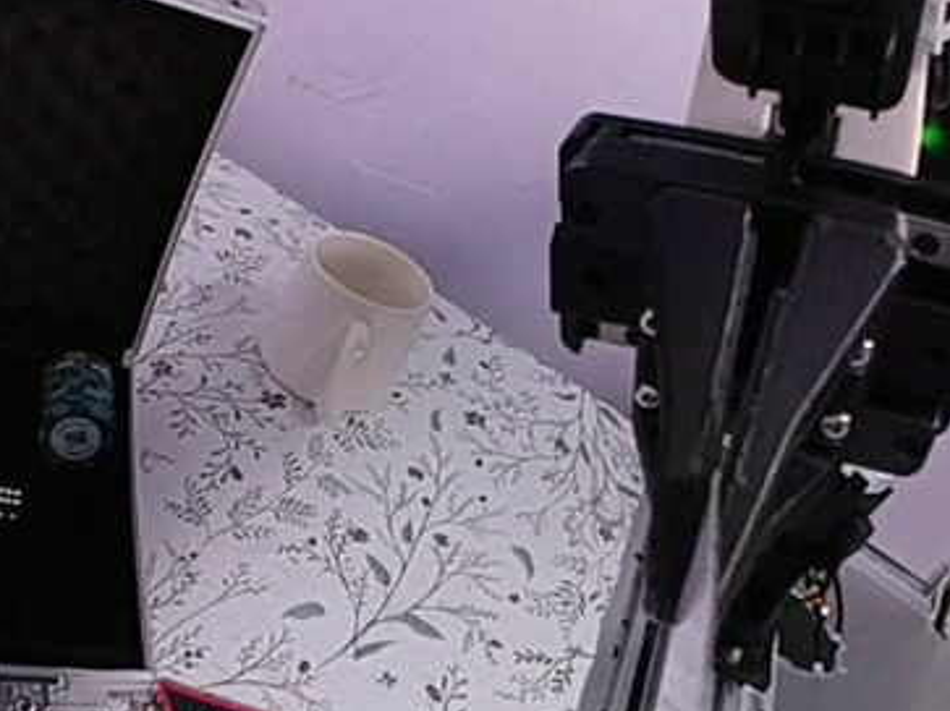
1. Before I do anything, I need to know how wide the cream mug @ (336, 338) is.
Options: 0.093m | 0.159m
0.093m
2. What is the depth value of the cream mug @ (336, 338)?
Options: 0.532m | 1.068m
0.532m
